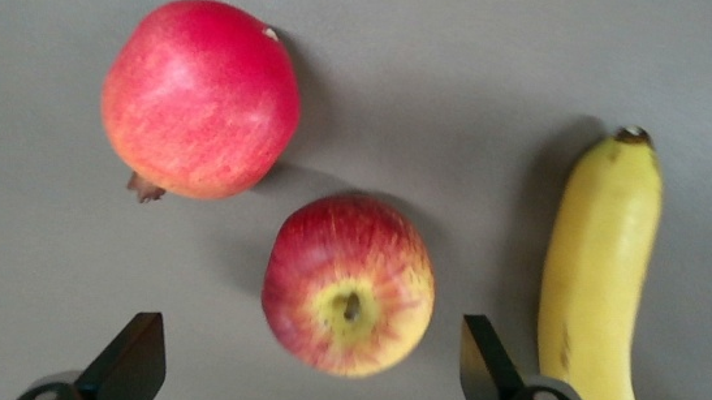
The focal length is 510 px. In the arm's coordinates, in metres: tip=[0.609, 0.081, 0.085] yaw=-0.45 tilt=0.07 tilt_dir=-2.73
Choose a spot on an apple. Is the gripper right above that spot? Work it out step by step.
Apple: pixel (348, 284)
Going straight down, the gripper lands at: (321, 300)
Gap right in the picture ≈ 0.010 m
Gap up in the picture ≈ 0.006 m
Picture right, in the arm's axes = (cos(yaw), sin(yaw)) = (cos(-0.45), sin(-0.45)) = (0.900, -0.435)
Picture up, in the arm's axes = (-sin(yaw), cos(yaw)) = (0.435, 0.900)
Move = gap right * picture right + gap up * picture up = 0.010 * (0.900, -0.435) + 0.006 * (0.435, 0.900) = (0.012, 0.001) m
Target = tip + move = (0.609, 0.081) + (0.012, 0.001) = (0.621, 0.082) m
Length of the move = sqrt(0.012^2 + 0.001^2) = 0.012 m
Lined up (within 0.02 m)? 0.012 < 0.02, so yes
